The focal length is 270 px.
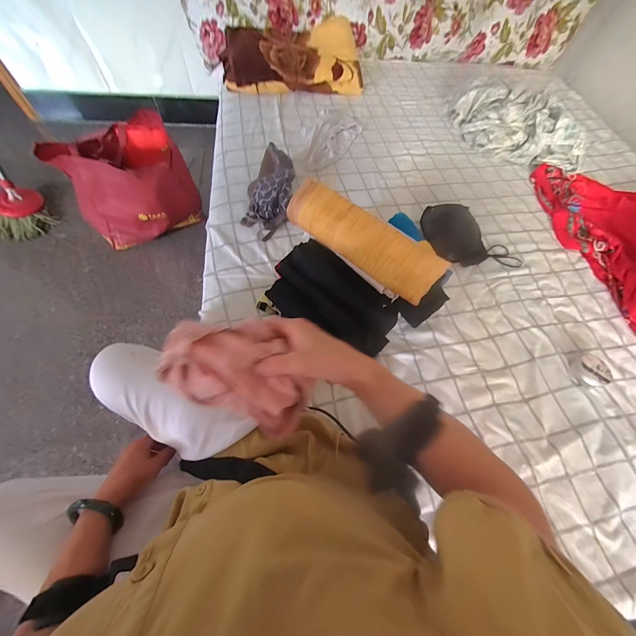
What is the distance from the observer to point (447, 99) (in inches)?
43.44

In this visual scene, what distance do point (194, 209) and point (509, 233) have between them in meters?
1.210

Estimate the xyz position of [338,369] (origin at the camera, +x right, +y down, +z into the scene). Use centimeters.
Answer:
(2.3, 5.7, 30.0)

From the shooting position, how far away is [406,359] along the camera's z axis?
581 mm

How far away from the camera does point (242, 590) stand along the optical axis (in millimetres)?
144

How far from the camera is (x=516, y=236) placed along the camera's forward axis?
0.758 m

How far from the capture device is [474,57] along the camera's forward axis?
49.36 inches

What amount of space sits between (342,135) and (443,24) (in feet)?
2.539

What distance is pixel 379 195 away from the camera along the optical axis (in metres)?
0.805

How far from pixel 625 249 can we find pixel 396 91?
954 millimetres

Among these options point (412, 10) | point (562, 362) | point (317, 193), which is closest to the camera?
point (317, 193)

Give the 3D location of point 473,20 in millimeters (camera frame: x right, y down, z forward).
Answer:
(657, -1251, 1145)

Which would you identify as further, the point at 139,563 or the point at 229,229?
the point at 229,229

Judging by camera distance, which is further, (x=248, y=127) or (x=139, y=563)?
(x=248, y=127)

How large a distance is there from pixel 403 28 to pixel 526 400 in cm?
147.0

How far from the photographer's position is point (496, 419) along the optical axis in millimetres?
532

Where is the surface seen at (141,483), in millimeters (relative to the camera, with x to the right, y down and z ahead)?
(-267, 251, 412)

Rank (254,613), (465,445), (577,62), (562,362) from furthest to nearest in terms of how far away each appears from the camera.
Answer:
(577,62) → (562,362) → (465,445) → (254,613)

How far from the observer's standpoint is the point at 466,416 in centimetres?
53.1

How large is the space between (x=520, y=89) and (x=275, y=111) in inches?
32.15

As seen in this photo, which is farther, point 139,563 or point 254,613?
point 139,563

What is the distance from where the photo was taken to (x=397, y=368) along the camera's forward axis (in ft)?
1.877

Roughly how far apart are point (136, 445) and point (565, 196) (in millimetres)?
1313
